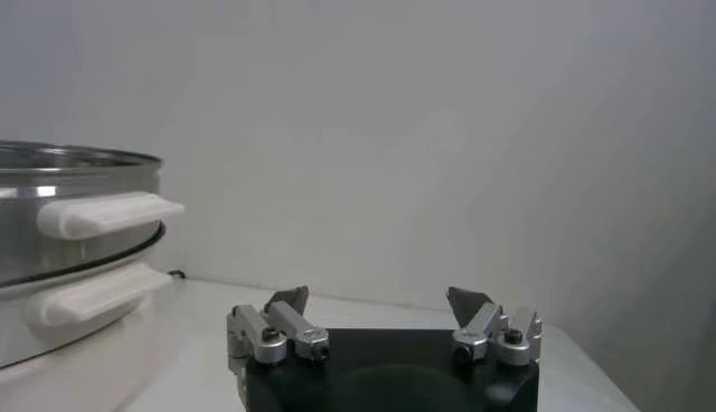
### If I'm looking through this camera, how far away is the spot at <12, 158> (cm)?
41.1

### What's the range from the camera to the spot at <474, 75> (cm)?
53.8

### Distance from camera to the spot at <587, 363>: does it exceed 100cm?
nope

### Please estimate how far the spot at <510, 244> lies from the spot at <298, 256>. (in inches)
13.5

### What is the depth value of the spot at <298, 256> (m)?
0.609

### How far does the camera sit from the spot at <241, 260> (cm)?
61.8

